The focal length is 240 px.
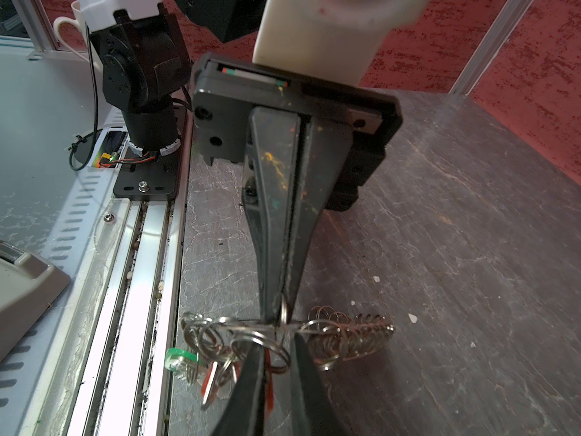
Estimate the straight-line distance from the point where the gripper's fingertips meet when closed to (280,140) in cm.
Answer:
7.8

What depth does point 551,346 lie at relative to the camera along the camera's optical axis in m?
0.278

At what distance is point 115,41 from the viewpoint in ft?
0.700

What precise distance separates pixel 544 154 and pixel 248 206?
0.742 meters

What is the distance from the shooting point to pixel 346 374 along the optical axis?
0.723 feet

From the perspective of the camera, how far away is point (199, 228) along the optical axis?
27.9cm

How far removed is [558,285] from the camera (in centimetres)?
33.3

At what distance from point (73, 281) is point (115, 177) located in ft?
0.441

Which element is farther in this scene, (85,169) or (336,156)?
(85,169)

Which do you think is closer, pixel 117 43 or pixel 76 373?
pixel 76 373

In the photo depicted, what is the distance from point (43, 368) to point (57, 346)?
0.015 m

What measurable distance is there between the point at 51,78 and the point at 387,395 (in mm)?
651

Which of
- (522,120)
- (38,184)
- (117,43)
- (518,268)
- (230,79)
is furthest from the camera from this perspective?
(522,120)

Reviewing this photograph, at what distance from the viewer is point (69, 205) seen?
0.261 m

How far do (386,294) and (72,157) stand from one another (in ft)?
1.384

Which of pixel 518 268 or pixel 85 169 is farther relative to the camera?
pixel 518 268

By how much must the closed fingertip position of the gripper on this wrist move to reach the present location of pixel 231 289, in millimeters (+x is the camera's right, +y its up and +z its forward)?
(-52, -19, 150)

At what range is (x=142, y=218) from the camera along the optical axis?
0.278 m

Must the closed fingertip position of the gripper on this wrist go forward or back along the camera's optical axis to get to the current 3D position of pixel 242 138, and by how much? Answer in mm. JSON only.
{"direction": "forward", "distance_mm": 30}

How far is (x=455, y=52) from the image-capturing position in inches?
26.18

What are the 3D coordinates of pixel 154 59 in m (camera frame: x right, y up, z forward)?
(-0.137, 0.149, 0.234)

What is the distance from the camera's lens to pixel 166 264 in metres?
0.247

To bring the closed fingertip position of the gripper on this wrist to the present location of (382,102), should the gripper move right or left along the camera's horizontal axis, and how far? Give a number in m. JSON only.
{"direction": "right", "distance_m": 0.052}

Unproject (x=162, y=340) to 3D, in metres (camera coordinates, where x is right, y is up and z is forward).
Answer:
(-0.110, -0.098, 0.205)

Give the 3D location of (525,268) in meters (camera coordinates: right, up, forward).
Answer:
(0.302, -0.060, 0.340)

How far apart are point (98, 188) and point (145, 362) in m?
0.204

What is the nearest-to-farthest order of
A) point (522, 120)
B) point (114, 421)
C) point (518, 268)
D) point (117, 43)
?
point (114, 421), point (117, 43), point (518, 268), point (522, 120)
